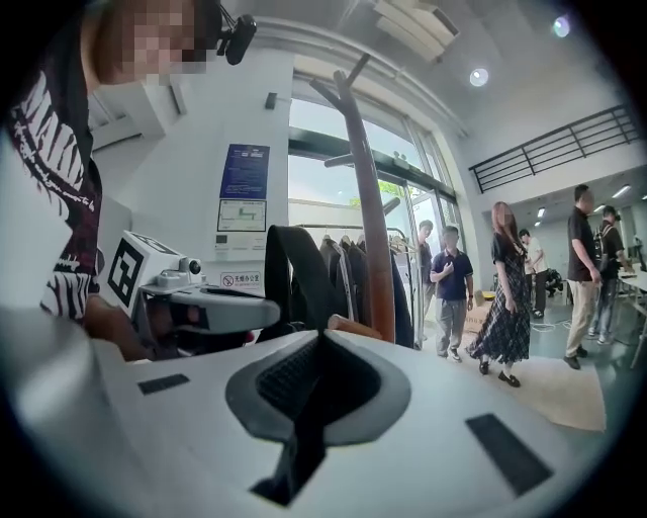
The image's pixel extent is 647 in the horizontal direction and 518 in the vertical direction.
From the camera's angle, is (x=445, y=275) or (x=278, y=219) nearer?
(x=278, y=219)

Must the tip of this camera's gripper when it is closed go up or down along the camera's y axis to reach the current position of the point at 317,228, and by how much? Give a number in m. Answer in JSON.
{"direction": "up", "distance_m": 0.248}

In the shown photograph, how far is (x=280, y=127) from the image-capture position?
1.001 meters

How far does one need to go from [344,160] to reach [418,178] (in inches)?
98.73

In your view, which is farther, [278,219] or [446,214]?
[446,214]

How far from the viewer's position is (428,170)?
2.326 m

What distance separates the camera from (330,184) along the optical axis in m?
1.533

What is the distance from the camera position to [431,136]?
2788 mm

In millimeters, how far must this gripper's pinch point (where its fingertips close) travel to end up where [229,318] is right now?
76

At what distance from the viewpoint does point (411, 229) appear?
186.5 centimetres

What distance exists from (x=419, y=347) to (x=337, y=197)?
216.1cm

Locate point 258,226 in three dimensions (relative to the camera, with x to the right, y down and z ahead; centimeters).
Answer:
(-40.0, -19.0, 88.3)

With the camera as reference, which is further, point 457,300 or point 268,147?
point 457,300

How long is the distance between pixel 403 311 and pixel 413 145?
11.153ft

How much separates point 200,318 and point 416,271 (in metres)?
2.134

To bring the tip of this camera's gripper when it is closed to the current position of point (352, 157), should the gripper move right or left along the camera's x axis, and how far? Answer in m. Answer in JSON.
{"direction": "right", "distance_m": 0.055}

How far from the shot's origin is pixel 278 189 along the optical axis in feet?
3.131

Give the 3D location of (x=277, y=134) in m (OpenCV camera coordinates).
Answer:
(-0.364, -0.973, 0.987)

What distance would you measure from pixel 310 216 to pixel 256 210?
0.599 metres

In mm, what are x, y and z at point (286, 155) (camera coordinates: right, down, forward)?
(-276, -761, 1000)

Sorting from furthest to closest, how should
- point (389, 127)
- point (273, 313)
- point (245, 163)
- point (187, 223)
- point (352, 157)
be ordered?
point (389, 127) → point (245, 163) → point (187, 223) → point (352, 157) → point (273, 313)

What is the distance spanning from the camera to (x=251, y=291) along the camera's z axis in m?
0.856

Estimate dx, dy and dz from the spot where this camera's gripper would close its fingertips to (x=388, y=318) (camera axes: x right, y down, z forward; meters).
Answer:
(0.093, 0.028, 0.078)

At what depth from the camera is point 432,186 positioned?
2.184 metres

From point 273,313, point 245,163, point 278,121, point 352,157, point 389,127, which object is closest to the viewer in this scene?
point 273,313

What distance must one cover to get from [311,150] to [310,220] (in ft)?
2.564

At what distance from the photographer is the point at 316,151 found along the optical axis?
1435mm
